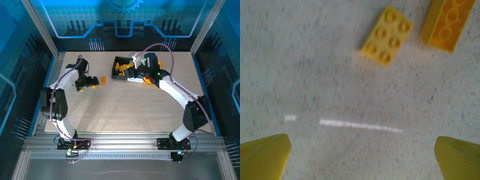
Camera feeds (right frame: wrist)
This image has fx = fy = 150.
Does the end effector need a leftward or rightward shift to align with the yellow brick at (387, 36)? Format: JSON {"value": "right"}
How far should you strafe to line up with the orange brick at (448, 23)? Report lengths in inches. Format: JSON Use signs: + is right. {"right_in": 3.2}
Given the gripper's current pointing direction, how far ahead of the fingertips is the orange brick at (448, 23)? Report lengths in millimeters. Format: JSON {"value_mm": 86}
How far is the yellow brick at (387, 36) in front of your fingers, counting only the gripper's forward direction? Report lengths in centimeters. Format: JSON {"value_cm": 7.4}
